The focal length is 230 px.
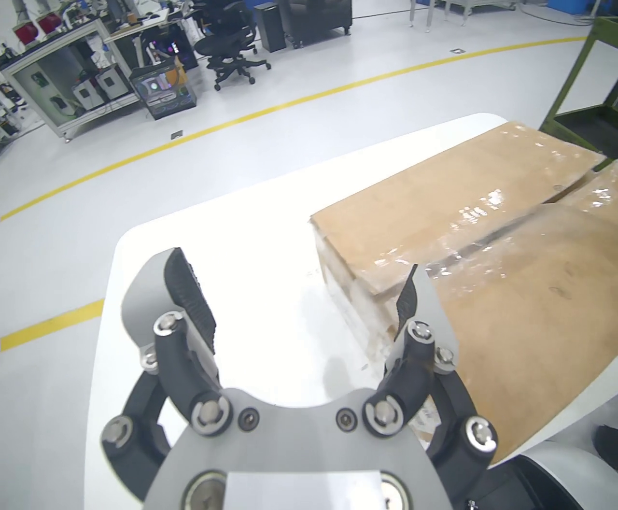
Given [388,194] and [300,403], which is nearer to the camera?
[388,194]

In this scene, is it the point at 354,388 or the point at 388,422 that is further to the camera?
the point at 354,388

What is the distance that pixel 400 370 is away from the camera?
0.072 meters

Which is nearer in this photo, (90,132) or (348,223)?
(348,223)

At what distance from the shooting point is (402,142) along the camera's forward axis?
0.540 metres

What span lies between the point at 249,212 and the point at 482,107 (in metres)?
2.128

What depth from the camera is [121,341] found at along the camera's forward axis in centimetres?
38.9

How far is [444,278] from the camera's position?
185mm

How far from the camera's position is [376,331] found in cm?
20.6

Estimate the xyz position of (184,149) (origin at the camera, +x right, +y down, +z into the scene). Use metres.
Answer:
(-0.959, -0.889, 1.866)

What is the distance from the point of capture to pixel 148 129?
2166 mm

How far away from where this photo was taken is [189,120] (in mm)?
2144

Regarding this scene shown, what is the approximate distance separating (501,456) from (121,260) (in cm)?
64.3

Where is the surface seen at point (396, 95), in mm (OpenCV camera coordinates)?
(799, -1355, 1869)

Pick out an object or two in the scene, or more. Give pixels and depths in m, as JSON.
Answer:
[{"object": "box", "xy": [482, 250], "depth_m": 0.192}]

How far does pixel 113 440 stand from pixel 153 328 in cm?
3.4

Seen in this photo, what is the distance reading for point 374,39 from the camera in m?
2.644

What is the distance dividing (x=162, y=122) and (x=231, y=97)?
727 mm
